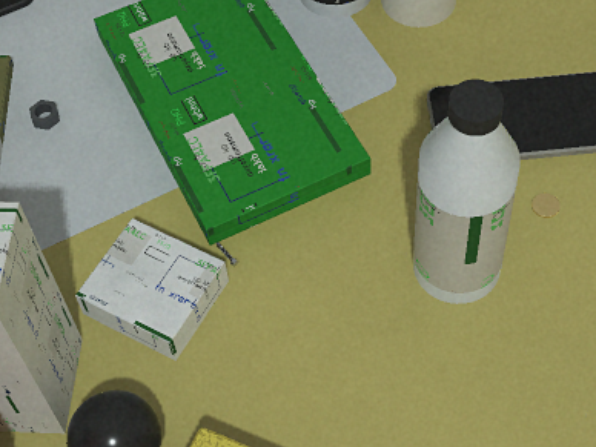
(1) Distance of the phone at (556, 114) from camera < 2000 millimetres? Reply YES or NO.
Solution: YES
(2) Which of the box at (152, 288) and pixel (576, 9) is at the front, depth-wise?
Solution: box at (152, 288)
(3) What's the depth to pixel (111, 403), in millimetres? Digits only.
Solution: 702
